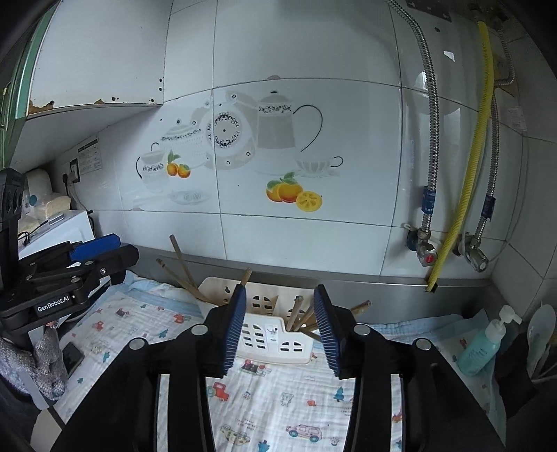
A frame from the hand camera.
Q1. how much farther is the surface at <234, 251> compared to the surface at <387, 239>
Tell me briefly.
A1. By about 9.0 cm.

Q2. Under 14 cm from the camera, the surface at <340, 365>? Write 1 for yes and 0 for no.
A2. 1

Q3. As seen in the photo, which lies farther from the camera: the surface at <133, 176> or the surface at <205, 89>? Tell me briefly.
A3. That would be the surface at <133, 176>.

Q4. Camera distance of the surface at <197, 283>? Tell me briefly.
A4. It's roughly 48.4 cm from the lens.

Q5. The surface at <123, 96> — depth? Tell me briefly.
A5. It's roughly 23.7 cm from the lens.

